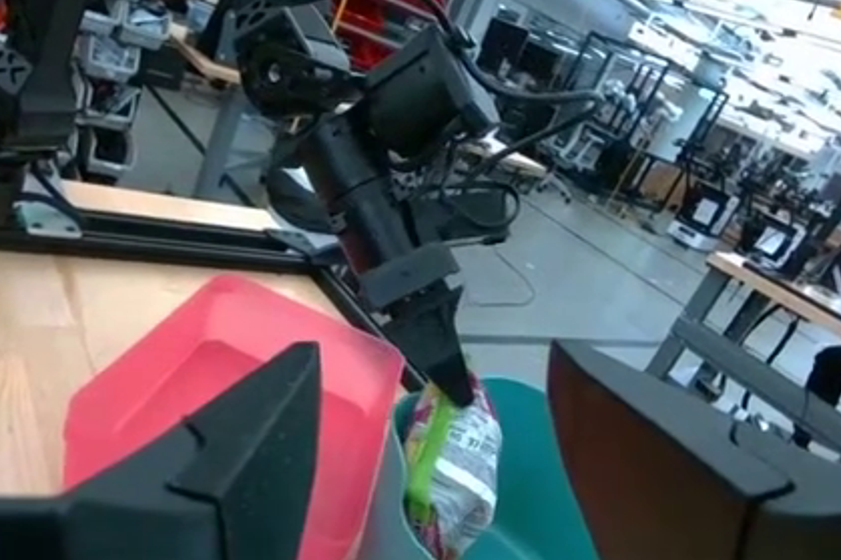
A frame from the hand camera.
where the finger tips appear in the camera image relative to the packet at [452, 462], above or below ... Above
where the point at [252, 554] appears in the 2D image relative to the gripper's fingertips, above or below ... Below
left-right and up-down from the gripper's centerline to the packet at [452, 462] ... Right 3.8 centimeters; down 20.1 centimeters
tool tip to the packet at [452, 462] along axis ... 22.6 centimeters
